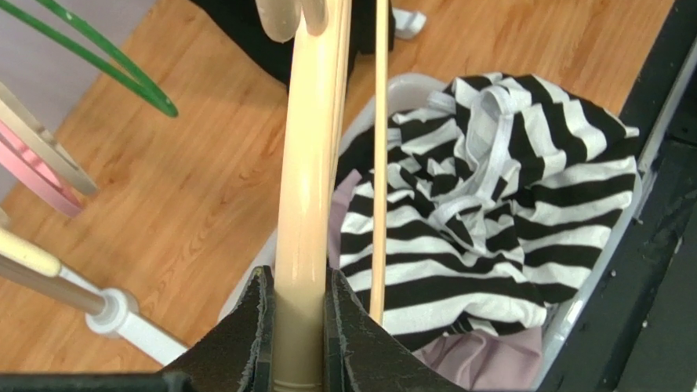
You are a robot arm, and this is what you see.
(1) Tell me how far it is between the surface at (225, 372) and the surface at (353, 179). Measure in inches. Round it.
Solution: 16 inches
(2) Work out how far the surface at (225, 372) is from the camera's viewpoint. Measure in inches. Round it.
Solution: 3 inches
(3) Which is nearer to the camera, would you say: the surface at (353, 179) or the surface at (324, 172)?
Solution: the surface at (324, 172)
